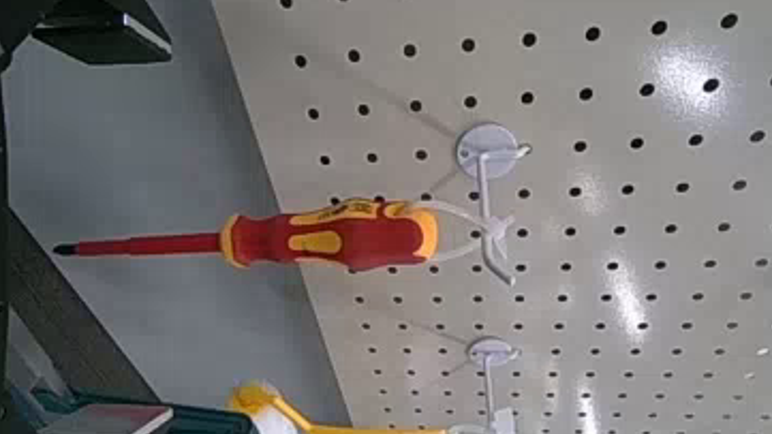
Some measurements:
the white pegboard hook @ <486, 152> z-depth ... 254 millimeters
